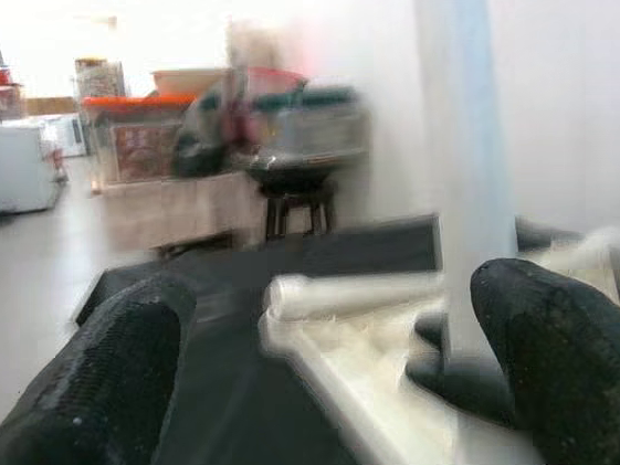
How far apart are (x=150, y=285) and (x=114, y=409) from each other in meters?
0.03

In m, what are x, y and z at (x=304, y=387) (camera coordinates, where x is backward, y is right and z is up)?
(-0.454, -0.006, -0.155)

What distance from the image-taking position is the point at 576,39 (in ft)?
2.66

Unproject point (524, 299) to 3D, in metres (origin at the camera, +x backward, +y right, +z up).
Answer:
(-0.081, 0.038, -0.012)

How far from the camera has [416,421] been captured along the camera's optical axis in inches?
14.75

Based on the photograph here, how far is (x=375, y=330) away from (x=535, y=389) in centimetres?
43.1

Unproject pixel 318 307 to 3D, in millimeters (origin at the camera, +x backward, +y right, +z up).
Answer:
(-516, 10, -86)

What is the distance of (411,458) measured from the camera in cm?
33.8

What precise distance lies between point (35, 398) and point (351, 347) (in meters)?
0.45

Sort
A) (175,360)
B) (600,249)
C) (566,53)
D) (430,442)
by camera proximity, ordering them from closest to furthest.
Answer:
(175,360), (430,442), (600,249), (566,53)

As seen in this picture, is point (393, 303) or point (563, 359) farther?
point (393, 303)

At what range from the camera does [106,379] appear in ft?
0.21

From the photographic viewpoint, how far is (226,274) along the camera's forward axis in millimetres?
750

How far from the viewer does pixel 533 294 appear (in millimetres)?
79

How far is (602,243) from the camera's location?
617mm

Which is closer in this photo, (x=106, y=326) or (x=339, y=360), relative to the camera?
(x=106, y=326)

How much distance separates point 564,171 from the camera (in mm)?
870

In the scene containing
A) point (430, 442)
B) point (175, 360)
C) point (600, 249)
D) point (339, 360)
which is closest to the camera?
point (175, 360)

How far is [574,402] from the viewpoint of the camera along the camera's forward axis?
0.07 meters

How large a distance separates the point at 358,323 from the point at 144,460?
454 mm

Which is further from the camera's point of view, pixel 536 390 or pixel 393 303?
pixel 393 303

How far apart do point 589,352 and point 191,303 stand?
0.07 meters
